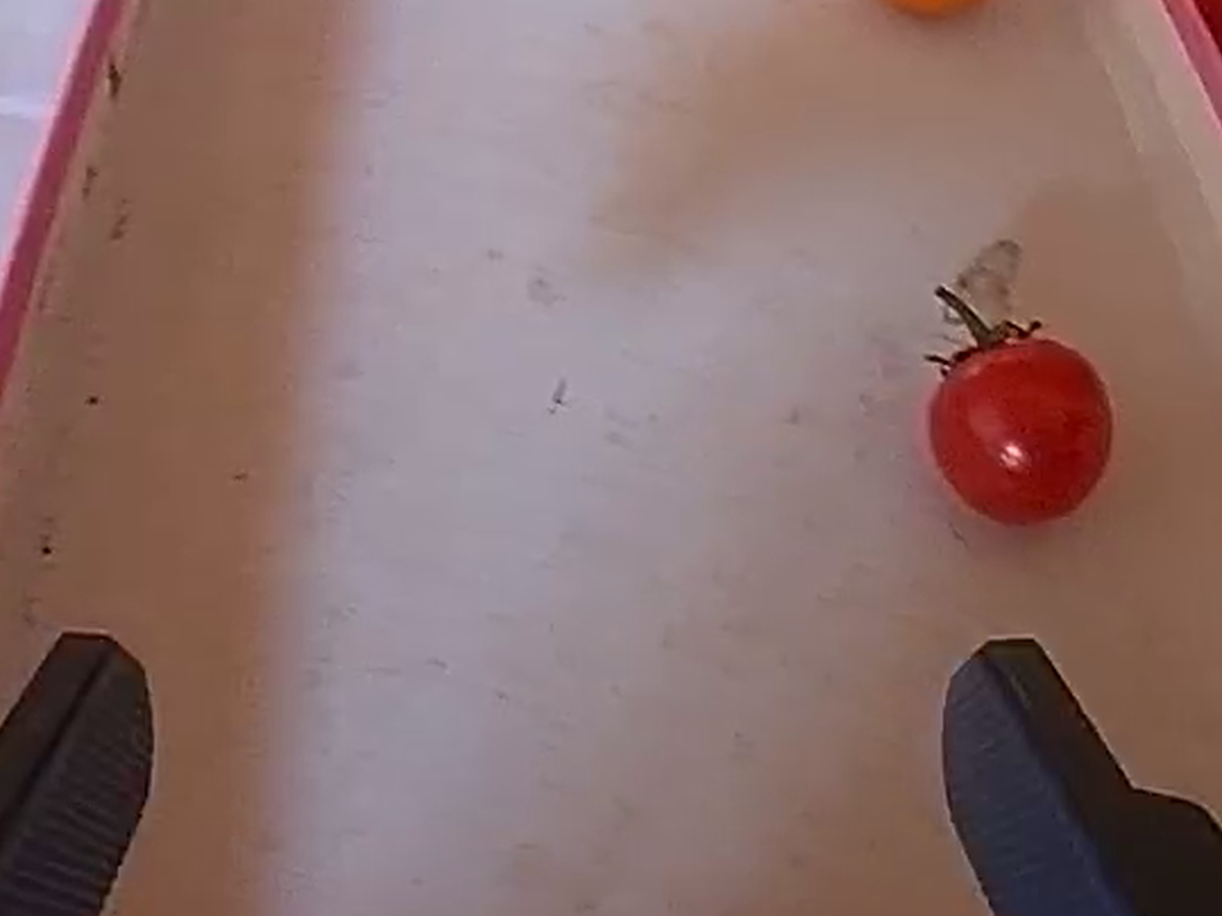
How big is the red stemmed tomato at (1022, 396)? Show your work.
Physical size ~ 2.7 cm
Endpoints: (1008, 519), (1031, 328)
Size in pixels = sqrt((1031 - 1008)**2 + (519 - 328)**2) = 192 px
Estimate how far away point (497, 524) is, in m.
0.185
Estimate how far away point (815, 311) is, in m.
0.213
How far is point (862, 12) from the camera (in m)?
0.262
